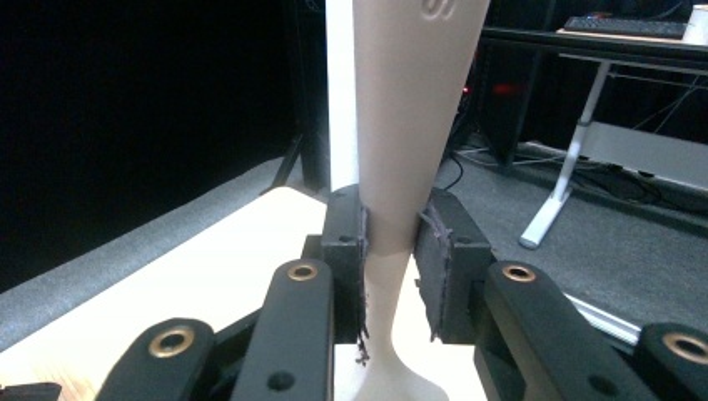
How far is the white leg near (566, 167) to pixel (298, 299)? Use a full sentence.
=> The direct distance between the white leg near (566, 167) and pixel (298, 299) works out to 1640 mm.
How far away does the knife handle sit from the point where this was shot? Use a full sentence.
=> I can't see the knife handle here.
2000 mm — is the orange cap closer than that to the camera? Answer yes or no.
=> I don't see an orange cap.
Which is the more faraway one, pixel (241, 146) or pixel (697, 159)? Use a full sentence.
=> Comparing how far pixel (241, 146) and pixel (697, 159) are from the camera, the farther is pixel (241, 146).
